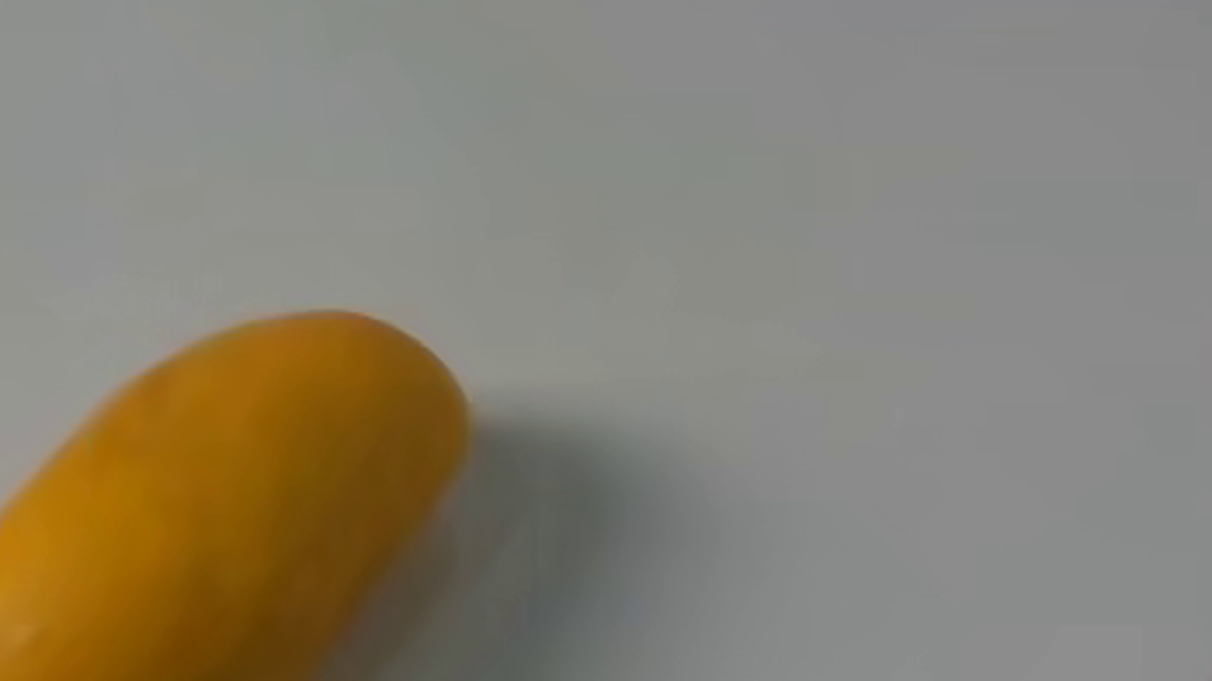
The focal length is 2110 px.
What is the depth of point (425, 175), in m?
0.482
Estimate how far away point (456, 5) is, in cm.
51.6
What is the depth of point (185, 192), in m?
0.475
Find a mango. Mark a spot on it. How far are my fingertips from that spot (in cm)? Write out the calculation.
Where the fingertips would meet: at (360, 655), depth: about 12.0 cm
Mango: at (144, 613), depth: about 33.6 cm
Ahead = object depth - fingertip depth = 33.6 - 12.0 = 21.6 cm
Right of the fingertips: about -3.0 cm
Down from the fingertips: about 4.7 cm
Total distance = sqrt(ahead^2 + right^2 + down^2) = sqrt(21.6^2 + (-3.0)^2 + 4.7^2) = 22.3 cm
